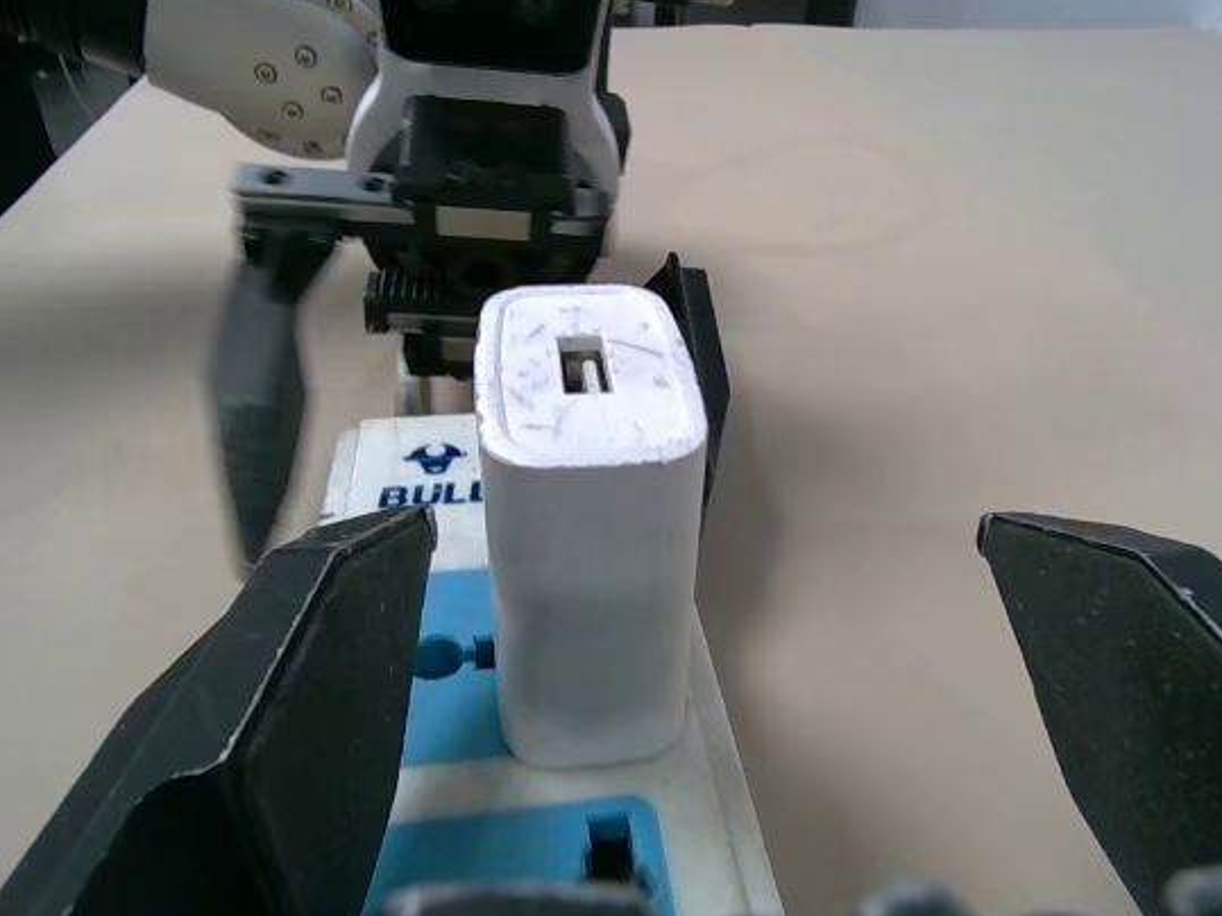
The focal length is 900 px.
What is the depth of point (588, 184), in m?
0.198
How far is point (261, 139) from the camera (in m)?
0.245
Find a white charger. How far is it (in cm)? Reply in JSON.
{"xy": [590, 404], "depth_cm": 9.8}
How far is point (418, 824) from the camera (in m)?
0.101
